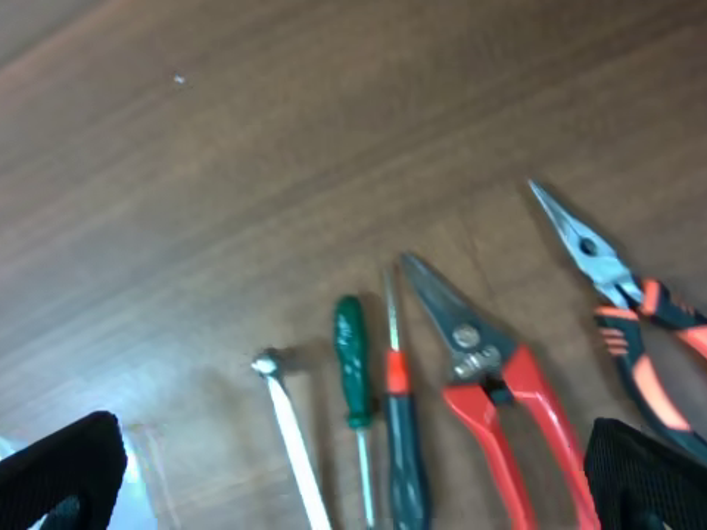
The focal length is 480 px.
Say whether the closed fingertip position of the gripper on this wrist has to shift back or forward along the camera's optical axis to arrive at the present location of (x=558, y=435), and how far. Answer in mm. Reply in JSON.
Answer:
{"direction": "forward", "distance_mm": 140}

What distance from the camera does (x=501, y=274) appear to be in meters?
0.27

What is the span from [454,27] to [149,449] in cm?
33.2

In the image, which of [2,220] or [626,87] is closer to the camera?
[626,87]

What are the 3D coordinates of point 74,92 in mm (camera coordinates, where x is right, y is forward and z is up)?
(-219, 371, 136)

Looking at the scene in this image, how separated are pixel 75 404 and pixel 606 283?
0.34 meters

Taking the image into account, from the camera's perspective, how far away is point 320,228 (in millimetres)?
301

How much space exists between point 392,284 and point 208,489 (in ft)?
0.55

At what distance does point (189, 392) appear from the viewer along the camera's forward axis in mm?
304

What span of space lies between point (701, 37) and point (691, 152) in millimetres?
68

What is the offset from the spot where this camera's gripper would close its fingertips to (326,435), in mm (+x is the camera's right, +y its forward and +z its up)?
(-16, 183, -65)

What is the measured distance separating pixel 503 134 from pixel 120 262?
0.880ft

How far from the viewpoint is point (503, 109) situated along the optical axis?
0.28m

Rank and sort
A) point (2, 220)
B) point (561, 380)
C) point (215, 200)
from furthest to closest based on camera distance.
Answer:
point (2, 220) > point (215, 200) > point (561, 380)

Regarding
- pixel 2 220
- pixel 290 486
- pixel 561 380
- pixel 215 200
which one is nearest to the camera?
pixel 561 380

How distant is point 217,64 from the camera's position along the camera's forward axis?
0.34 metres

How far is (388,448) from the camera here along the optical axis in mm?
257

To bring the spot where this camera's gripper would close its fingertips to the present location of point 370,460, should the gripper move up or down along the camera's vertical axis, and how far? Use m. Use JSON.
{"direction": "down", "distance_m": 0.076}

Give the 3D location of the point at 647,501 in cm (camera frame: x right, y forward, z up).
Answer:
(4.7, 7.6, -3.8)

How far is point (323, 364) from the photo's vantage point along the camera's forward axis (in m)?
0.29

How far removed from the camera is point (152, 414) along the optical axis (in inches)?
12.12

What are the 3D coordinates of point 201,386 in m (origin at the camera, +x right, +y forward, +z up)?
(-0.097, 0.303, -0.077)

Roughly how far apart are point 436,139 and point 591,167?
8.9cm

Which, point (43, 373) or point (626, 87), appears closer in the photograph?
point (626, 87)

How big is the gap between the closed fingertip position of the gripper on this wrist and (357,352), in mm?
171

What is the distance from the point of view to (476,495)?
0.25 metres

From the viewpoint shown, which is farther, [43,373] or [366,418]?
[43,373]
